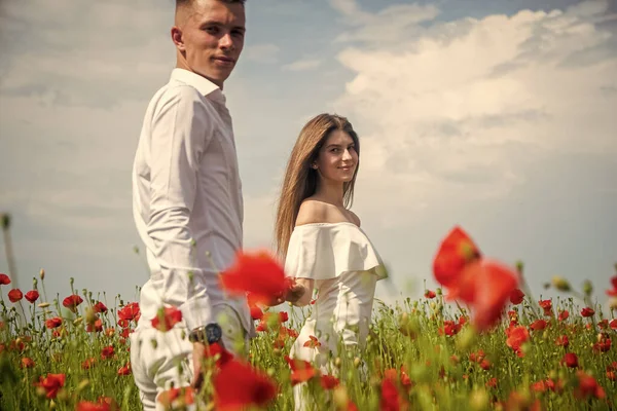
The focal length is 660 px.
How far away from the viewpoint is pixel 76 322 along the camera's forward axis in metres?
3.03

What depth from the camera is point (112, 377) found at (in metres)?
4.07

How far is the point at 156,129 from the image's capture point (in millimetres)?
2084

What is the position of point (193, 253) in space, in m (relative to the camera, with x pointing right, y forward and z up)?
(-0.34, 1.94, -0.14)

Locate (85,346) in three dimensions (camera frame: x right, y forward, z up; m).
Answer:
(-1.46, 4.35, -0.93)

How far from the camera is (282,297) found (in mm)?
2719

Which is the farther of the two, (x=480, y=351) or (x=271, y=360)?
(x=271, y=360)

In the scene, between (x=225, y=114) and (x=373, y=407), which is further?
(x=225, y=114)

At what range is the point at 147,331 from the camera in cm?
206

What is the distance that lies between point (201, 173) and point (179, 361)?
59 centimetres

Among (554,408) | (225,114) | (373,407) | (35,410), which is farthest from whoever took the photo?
(35,410)

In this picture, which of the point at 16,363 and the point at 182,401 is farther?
the point at 16,363

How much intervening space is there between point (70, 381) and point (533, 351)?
2552 millimetres

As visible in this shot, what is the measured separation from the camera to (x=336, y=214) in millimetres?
3701

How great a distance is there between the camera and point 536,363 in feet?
12.4

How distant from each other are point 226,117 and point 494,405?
1.61 metres

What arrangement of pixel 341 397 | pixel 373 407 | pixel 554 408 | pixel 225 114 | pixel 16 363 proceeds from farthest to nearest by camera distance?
pixel 16 363 > pixel 554 408 > pixel 225 114 > pixel 373 407 > pixel 341 397

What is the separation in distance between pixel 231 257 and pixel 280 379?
1.41m

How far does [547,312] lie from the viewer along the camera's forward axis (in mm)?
3896

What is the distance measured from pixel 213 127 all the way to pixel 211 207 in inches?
10.3

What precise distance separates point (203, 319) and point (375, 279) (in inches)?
71.9

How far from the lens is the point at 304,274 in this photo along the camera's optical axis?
338 cm

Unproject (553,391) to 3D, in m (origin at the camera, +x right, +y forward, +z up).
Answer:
(1.01, 2.72, -0.77)
